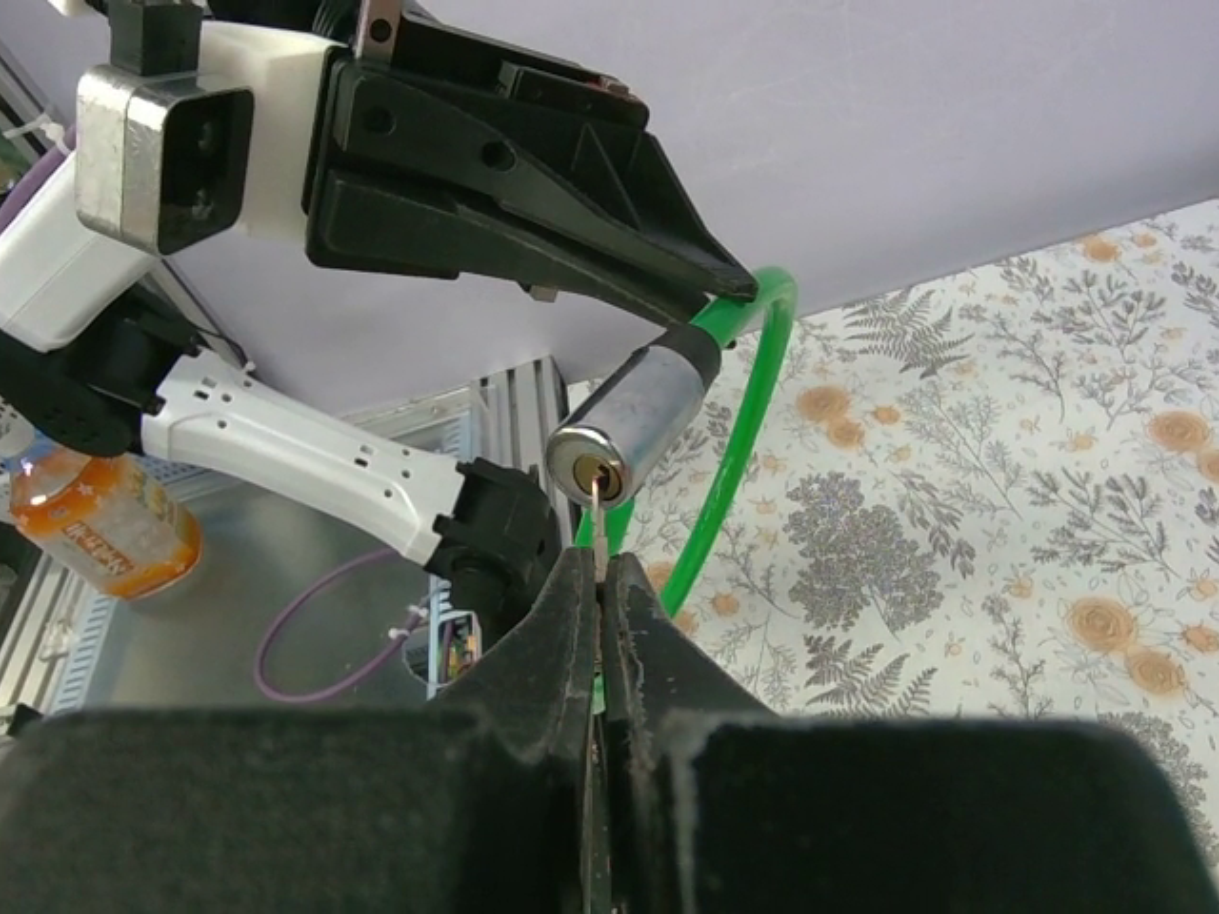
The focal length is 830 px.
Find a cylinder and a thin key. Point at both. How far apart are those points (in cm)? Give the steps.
Cylinder: at (640, 416), depth ≈ 17.9 cm
Thin key: at (599, 513), depth ≈ 16.6 cm
Gap in the image plane ≈ 2.2 cm
Depth gap = 17.9 - 16.6 = 1.3 cm
Distance = sqrt(gap in the image plane^2 + depth gap^2) = sqrt(2.2^2 + 1.3^2) = 2.6 cm
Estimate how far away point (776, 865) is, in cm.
3.1
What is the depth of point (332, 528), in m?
0.788
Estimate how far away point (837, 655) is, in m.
0.570
